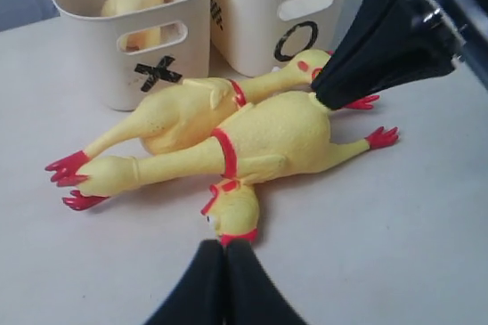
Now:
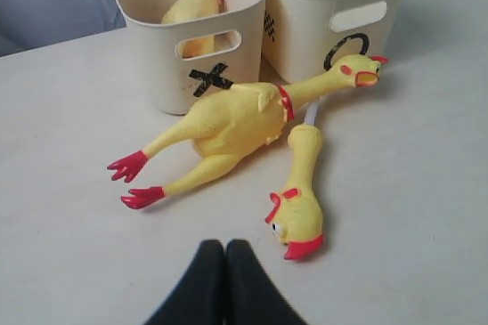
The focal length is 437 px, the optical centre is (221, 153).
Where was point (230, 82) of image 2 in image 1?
[178, 75]
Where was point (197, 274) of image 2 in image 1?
on the gripper
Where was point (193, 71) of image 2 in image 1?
[139, 65]
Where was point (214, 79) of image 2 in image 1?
[161, 73]
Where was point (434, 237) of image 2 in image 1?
[385, 226]
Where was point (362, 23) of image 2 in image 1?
[311, 11]
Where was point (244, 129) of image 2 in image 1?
[194, 126]
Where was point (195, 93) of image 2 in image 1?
[142, 88]
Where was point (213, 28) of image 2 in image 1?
[156, 19]
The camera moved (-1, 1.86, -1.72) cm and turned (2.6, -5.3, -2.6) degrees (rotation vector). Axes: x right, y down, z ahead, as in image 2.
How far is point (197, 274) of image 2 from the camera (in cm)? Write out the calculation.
Match in image 1: it moves with the camera, so can't triangulate
Depth by eye ≈ 9.5 cm
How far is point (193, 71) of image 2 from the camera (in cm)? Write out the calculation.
Match in image 1: (139, 65)
Lens distortion: small
Without the rotation = (139, 65) rotated by (-2.6, 5.3, 2.6) degrees = (184, 84)
Parallax in y = 84 − 71 = 13 px
Pixels from centre = 84 − 153 = -69 px
Depth = (focal length × move down − pixels from centre × move ahead) ÷ parallax = (437 × 1.86 − (-69) × (-1.72)) ÷ 13 = (812.82 − 118.68) ÷ 13 = 694.14 ÷ 13 = 53.4 cm
